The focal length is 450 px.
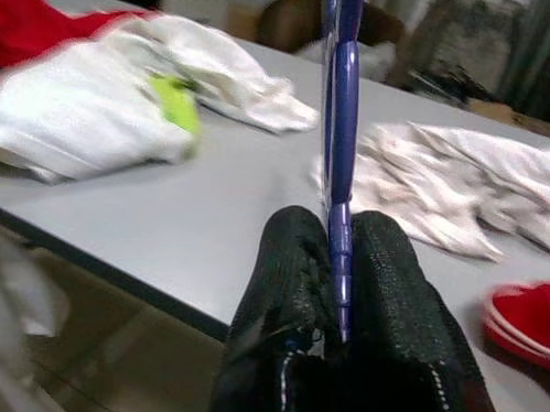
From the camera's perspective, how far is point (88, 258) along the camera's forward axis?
0.305 meters

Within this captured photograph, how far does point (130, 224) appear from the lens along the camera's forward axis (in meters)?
0.337

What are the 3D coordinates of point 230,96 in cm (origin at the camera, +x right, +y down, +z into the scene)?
(-5.3, -13.2, 54.3)

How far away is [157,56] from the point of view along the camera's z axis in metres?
0.545

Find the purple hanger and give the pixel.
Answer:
(340,95)

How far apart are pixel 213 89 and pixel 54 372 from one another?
2.440ft

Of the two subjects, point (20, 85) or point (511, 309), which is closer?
point (511, 309)

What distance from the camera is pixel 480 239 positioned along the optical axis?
0.373 metres

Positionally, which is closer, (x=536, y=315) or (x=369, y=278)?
(x=369, y=278)

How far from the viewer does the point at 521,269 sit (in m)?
0.372

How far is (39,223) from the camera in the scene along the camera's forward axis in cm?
31.7

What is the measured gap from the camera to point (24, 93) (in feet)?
1.208

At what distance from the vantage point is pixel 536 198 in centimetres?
40.3

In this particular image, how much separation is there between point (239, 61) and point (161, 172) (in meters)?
0.213

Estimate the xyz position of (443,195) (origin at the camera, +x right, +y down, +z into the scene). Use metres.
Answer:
(0.153, -0.010, 0.399)

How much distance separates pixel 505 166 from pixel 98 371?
91.6 cm

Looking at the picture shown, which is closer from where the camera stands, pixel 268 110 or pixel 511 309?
pixel 511 309

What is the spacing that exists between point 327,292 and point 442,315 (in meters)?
0.017
